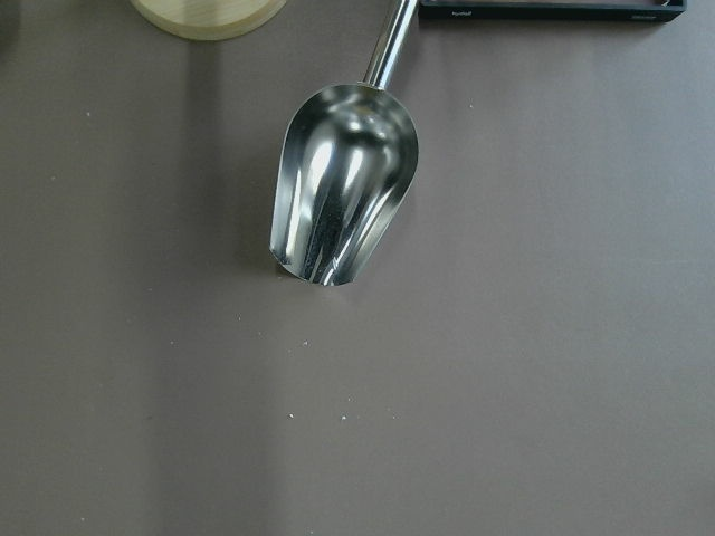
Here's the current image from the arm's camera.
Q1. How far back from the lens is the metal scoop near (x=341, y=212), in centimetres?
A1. I'd estimate 38.0 cm.

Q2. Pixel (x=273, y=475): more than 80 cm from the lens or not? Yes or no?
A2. no

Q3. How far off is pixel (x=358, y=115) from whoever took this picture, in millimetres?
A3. About 376 mm.

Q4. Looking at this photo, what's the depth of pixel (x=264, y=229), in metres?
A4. 0.400 m from the camera.

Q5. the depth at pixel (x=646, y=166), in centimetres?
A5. About 41.0 cm from the camera.

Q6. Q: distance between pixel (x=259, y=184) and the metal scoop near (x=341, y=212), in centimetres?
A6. It comes to 7.2 cm.

